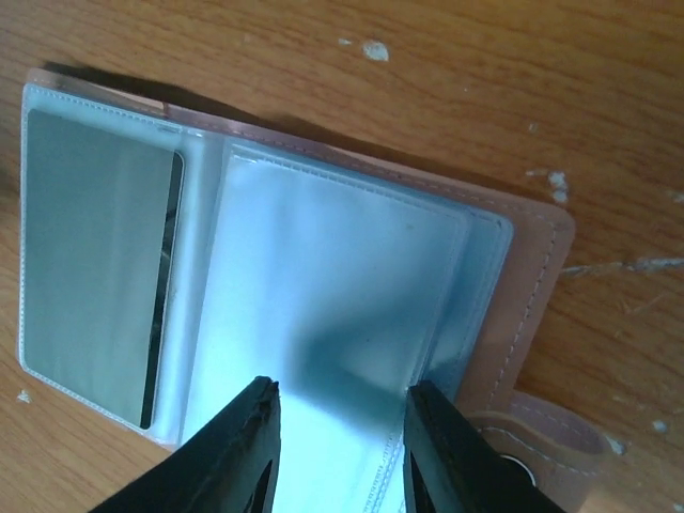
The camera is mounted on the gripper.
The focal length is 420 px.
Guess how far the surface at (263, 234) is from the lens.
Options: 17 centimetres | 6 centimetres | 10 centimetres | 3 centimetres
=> 10 centimetres
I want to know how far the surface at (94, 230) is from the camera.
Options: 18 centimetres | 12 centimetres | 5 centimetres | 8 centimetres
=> 12 centimetres
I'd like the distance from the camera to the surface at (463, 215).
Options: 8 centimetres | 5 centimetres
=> 8 centimetres
